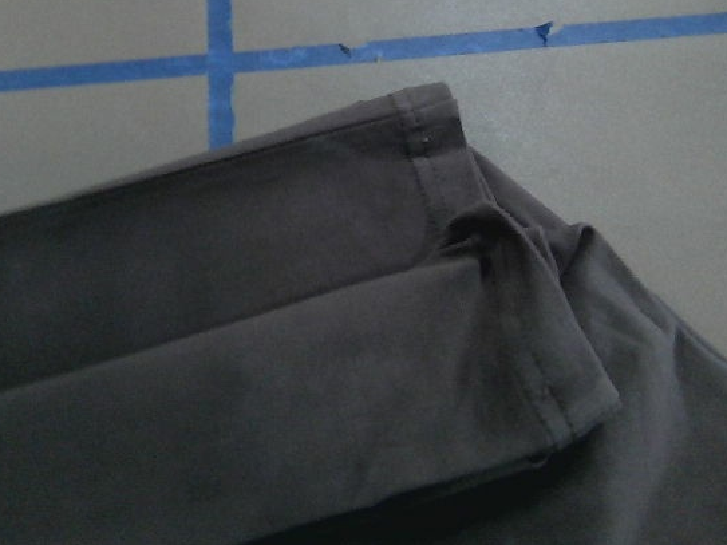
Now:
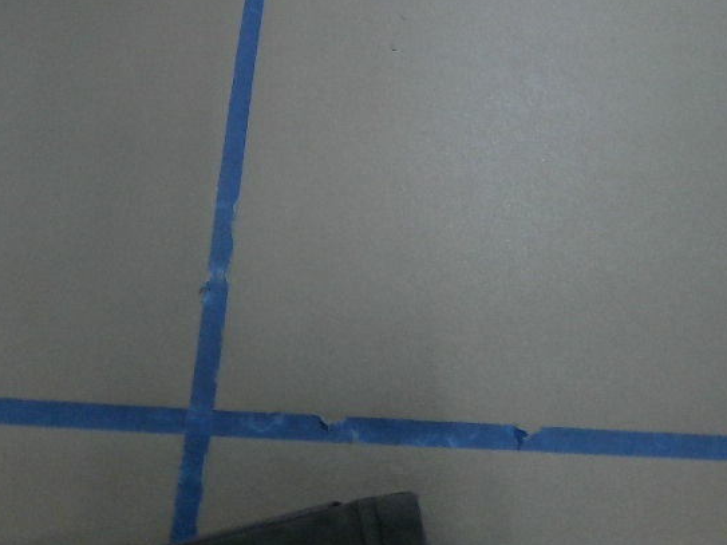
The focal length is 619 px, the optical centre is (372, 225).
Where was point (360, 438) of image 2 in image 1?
[384, 56]
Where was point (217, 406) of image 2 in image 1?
[236, 48]
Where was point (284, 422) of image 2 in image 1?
[305, 53]
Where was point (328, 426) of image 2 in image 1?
[351, 51]
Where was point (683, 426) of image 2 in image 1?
[703, 9]
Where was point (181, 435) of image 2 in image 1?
[204, 76]
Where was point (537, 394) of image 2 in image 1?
[554, 1]
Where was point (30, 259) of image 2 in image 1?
out of view
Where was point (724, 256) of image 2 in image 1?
out of view
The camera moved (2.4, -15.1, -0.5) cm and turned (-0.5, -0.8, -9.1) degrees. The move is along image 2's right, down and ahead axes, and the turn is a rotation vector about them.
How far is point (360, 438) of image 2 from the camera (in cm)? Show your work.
Same point in image 1: (384, 56)
Lens distortion: small
Corrected for the turn = (384, 56) rotated by (0.5, 0.8, 9.1) degrees = (420, 55)
Shift in y = 55 − 438 = -383 px
Pixels from centre = 55 − 225 = -170 px
Depth = (focal length × move down − pixels from centre × move ahead) / shift = (619 × (-15.1) − (-170) × (-0.5)) / (-383) = (-9346.9 − 85) / (-383) = -9431.9 / (-383) = 24.6 cm
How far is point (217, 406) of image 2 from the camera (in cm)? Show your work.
Same point in image 1: (236, 48)
Lens distortion: small
Corrected for the turn = (236, 48) rotated by (0.5, 0.8, 9.1) degrees = (275, 24)
Shift in y = 24 − 406 = -382 px
Pixels from centre = 24 − 225 = -201 px
Depth = (focal length × move down − pixels from centre × move ahead) / shift = (619 × (-15.1) − (-201) × (-0.5)) / (-382) = (-9346.9 − 100.5) / (-382) = -9447.4 / (-382) = 24.7 cm
